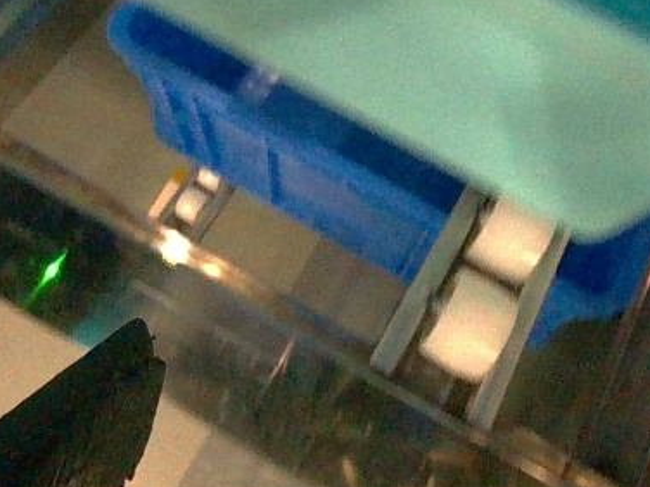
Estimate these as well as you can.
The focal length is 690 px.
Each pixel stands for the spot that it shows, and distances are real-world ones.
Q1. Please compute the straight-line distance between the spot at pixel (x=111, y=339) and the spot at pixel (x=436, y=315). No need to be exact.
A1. 6 inches

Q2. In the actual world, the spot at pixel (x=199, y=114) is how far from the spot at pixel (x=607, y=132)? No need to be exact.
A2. 15 inches

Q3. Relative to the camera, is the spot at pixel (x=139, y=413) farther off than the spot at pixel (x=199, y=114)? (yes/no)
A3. no

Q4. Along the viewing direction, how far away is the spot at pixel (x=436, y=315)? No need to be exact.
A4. 10 inches

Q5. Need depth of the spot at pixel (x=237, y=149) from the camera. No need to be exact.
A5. 21 inches

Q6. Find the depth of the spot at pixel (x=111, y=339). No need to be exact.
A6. 4 inches

